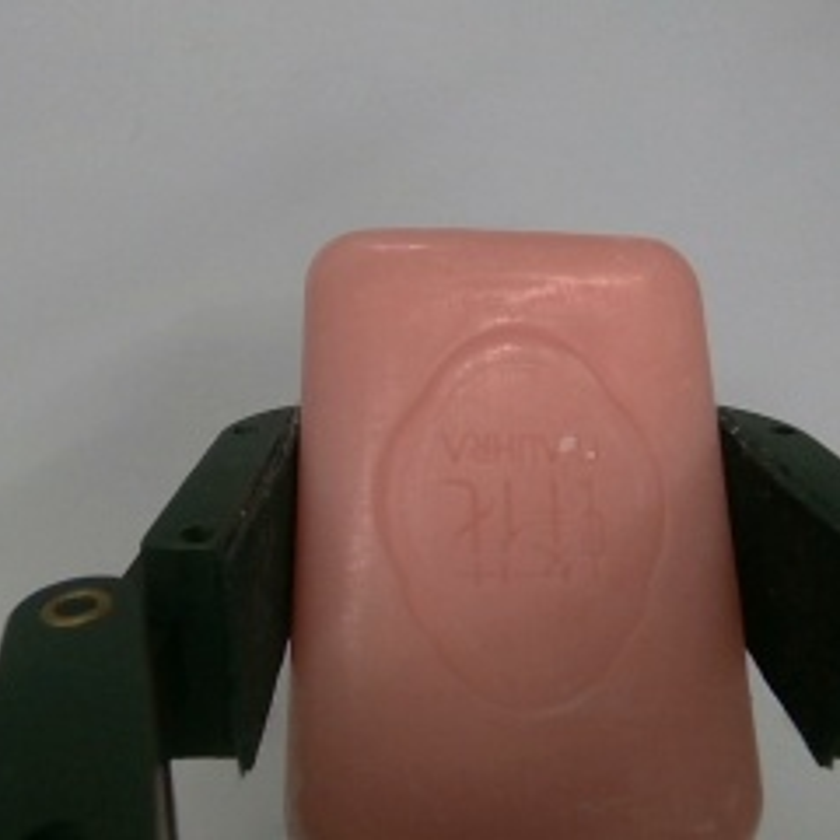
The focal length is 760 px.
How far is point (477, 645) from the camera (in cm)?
7.2
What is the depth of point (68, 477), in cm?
16.7
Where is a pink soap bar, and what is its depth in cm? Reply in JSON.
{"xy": [519, 698], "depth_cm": 7.1}
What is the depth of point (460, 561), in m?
0.073
